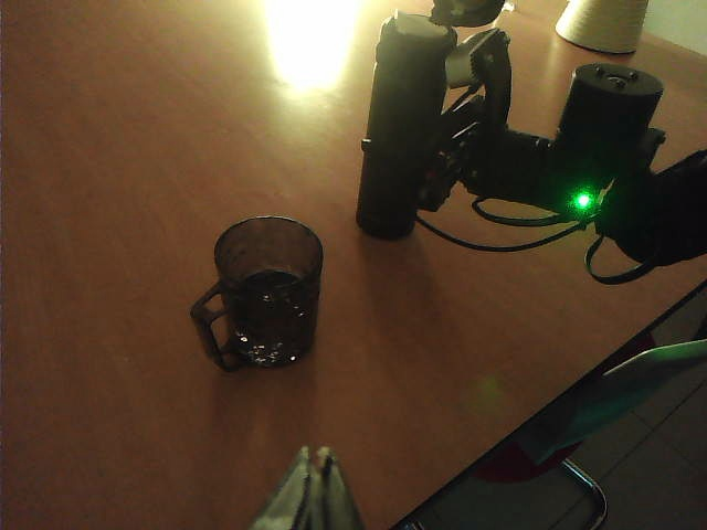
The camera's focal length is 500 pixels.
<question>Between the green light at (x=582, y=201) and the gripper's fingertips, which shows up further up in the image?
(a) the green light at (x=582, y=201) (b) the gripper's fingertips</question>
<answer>a</answer>
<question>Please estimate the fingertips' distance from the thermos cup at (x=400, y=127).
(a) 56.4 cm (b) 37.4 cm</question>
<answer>b</answer>
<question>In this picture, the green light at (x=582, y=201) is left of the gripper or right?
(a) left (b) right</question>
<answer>b</answer>
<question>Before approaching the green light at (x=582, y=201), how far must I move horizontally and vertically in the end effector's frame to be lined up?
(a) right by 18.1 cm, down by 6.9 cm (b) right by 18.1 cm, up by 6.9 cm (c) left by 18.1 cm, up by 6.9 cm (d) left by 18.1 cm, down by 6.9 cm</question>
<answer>a</answer>
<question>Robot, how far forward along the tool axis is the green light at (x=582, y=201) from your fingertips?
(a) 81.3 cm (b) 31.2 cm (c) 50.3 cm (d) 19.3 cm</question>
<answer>b</answer>
